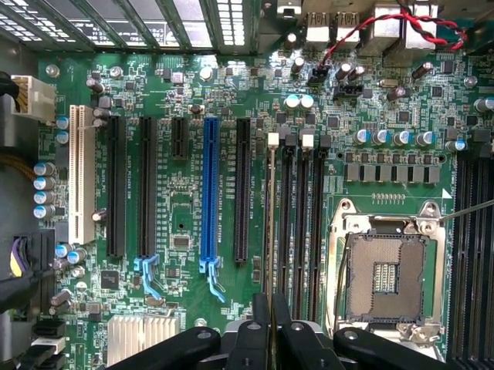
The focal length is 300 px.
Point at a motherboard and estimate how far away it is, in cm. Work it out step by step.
Pixel: (186, 223)
Edges: (35, 212), (454, 207)
Apparent size = sqrt((454 - 35)**2 + (212 - 207)**2) = 419 px
Physical size ~ 27.3 cm
Depth = focal length * physical size / apparent size = 300 * 27.3 / 419 = 19.5 cm
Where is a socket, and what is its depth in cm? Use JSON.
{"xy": [386, 278], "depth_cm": 20.0}
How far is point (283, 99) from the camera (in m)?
0.20
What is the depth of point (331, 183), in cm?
20.0
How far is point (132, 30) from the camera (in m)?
0.17
